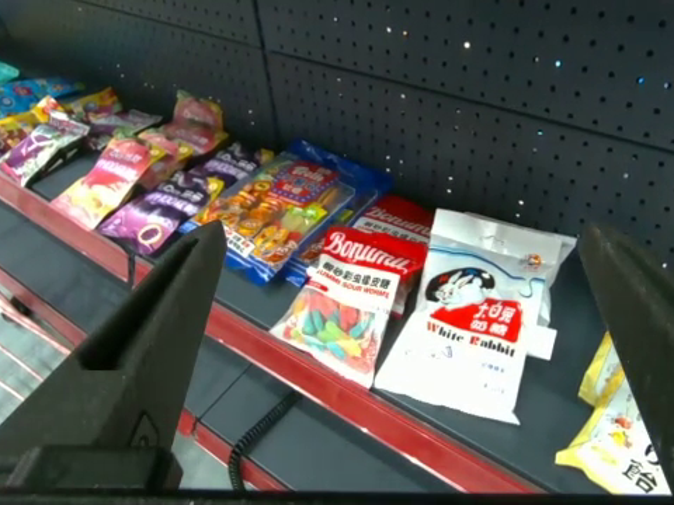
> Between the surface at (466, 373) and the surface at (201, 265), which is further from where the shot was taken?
The surface at (466, 373), by depth.
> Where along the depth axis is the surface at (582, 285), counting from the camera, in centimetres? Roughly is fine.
Around 53 centimeters.
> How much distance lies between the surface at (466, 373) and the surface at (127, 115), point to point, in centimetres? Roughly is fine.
Around 80 centimeters.
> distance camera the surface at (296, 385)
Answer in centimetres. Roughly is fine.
It's about 50 centimeters away.
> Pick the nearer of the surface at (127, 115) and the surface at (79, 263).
The surface at (127, 115).
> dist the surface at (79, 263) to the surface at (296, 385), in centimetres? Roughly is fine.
Somewhere around 83 centimeters.
